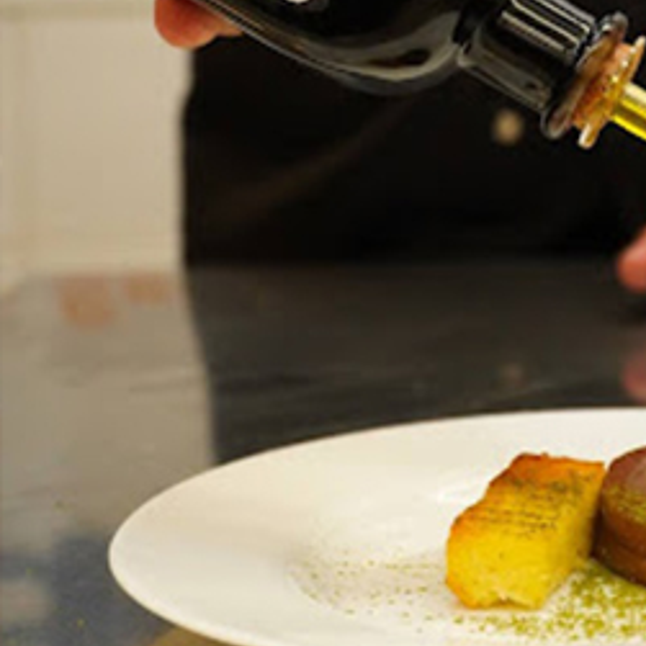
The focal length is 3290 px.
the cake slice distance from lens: 0.907m
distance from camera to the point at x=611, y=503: 0.940m
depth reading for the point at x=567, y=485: 0.942m
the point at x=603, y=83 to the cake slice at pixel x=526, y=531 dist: 0.131m
